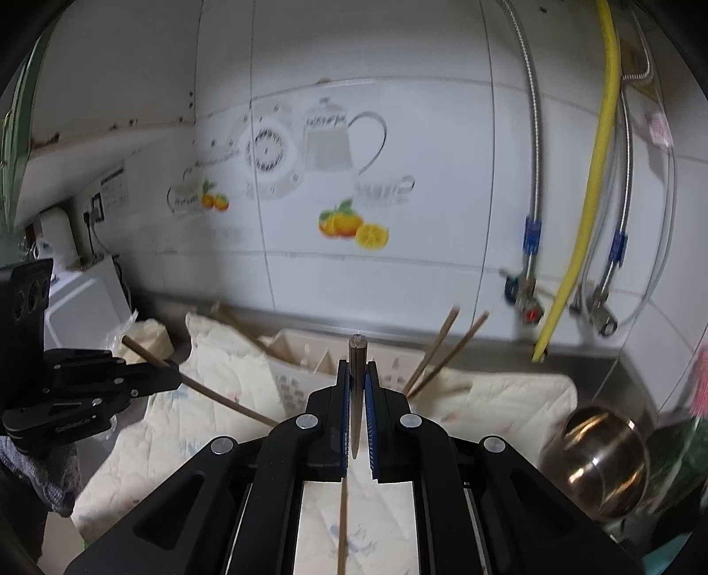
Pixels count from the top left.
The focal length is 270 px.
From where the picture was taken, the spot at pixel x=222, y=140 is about 13.5in away.
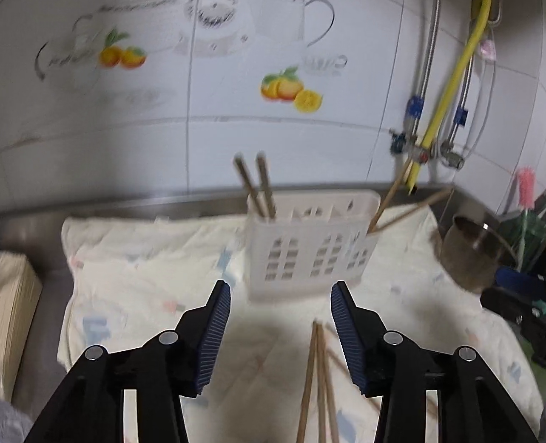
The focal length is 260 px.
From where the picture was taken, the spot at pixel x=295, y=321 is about 13.4in away.
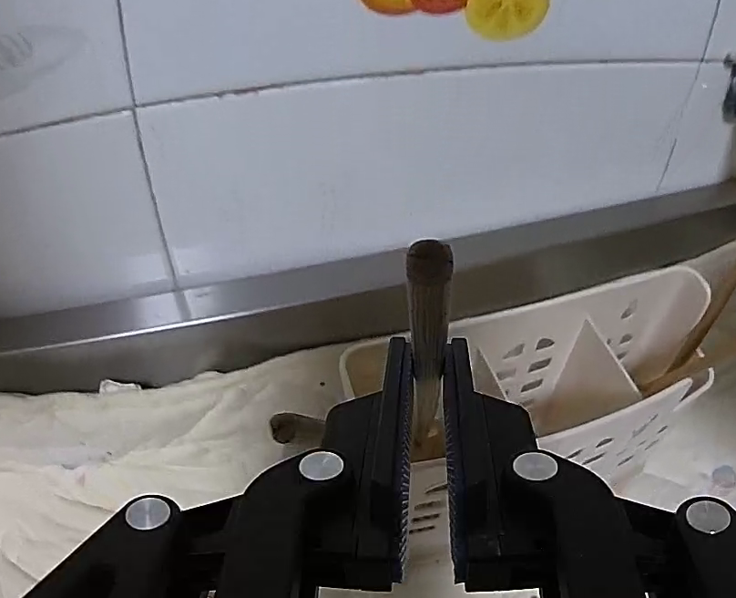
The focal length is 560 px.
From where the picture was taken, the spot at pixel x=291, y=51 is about 8.8in away.
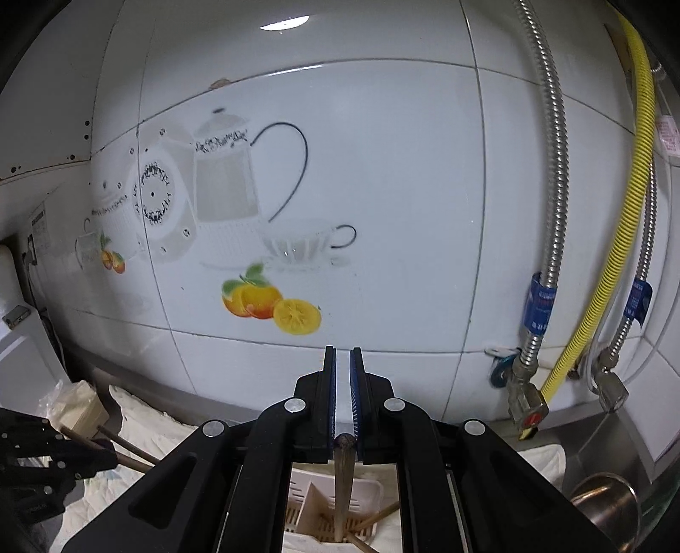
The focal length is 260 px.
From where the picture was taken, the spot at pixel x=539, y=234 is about 6.6in away.
